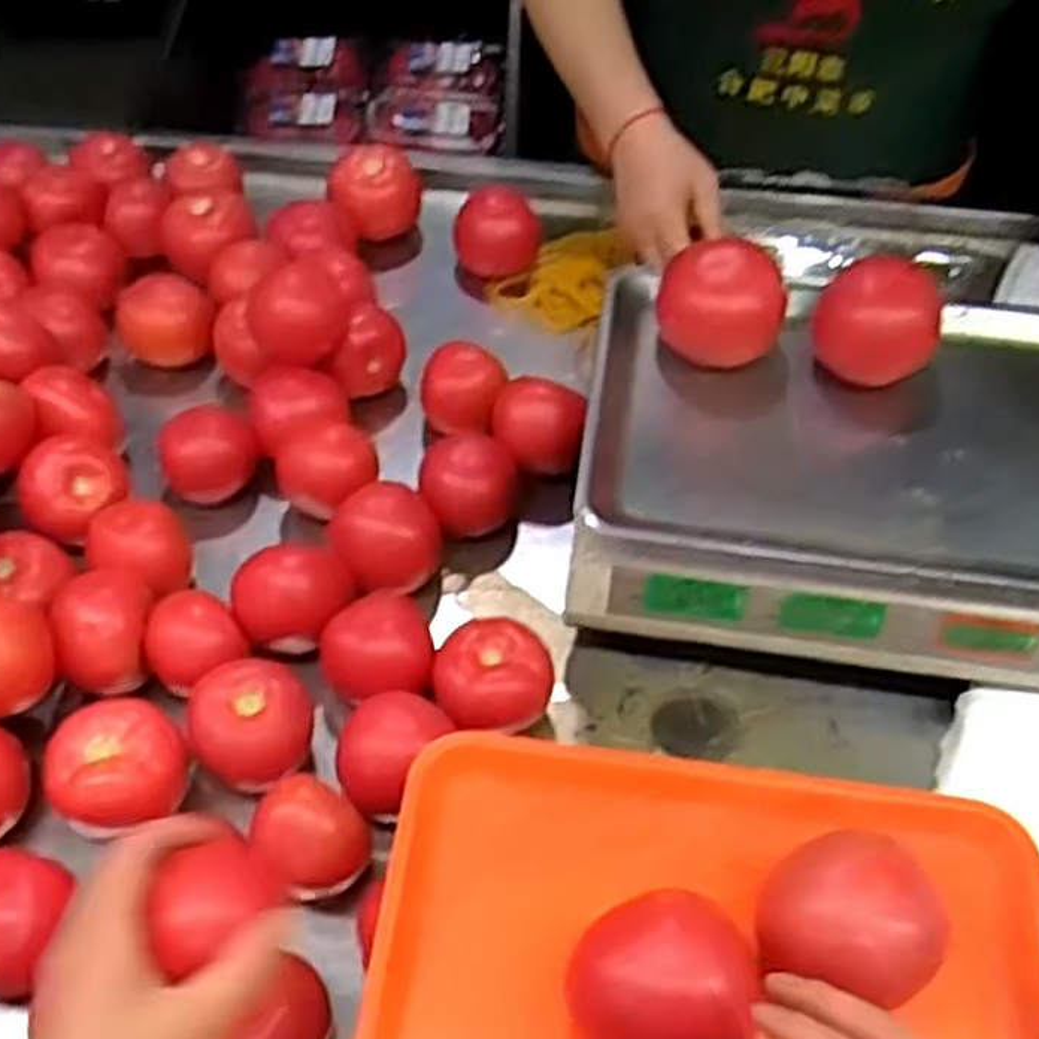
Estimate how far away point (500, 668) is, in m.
0.638
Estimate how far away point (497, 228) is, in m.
0.871
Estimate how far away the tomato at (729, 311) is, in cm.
71.0
